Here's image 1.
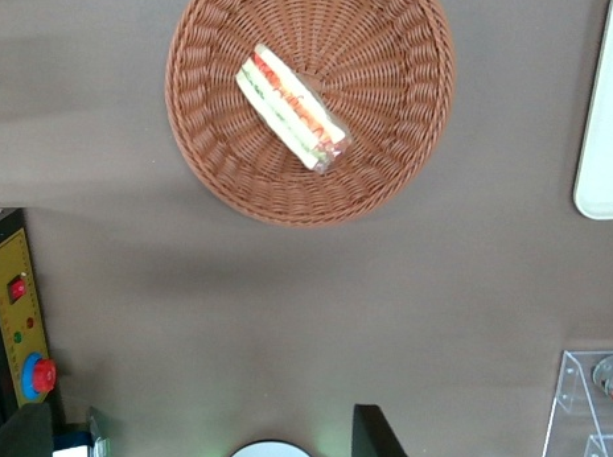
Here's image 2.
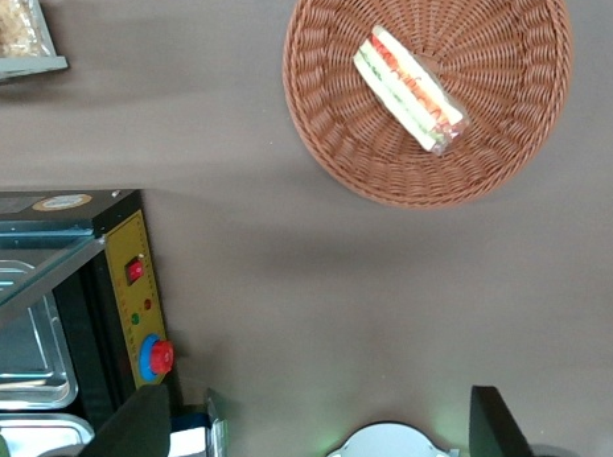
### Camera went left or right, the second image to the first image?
right

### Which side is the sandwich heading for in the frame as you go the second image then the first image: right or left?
left

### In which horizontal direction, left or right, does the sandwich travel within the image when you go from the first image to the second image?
right

